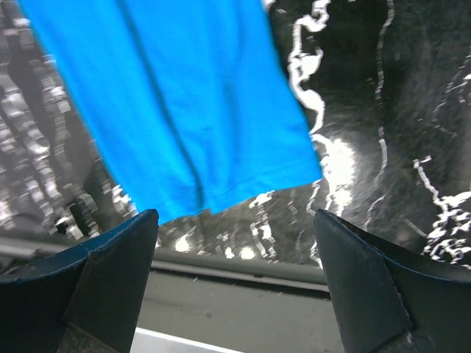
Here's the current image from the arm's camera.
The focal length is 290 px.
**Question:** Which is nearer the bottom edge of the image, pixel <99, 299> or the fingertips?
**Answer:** Pixel <99, 299> is nearer the bottom of the image than the fingertips.

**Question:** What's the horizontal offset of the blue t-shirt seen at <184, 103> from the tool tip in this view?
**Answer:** For the blue t-shirt seen at <184, 103>: 4.7 centimetres left.

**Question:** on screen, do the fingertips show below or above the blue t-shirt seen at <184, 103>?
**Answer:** In the photo, the fingertips are below the blue t-shirt seen at <184, 103>.

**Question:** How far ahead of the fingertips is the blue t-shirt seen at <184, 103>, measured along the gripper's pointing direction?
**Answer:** 14.2 centimetres from the fingertips.

